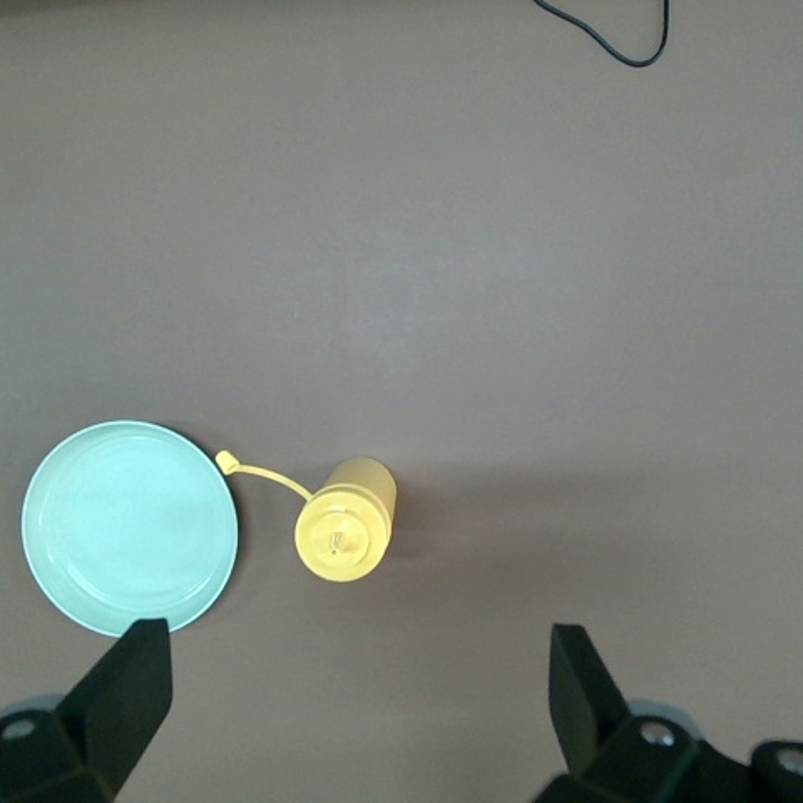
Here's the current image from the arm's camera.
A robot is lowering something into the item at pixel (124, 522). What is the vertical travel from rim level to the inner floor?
18mm
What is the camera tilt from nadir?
4 deg
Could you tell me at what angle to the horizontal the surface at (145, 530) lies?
0 deg
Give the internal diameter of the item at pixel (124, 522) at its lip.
181mm
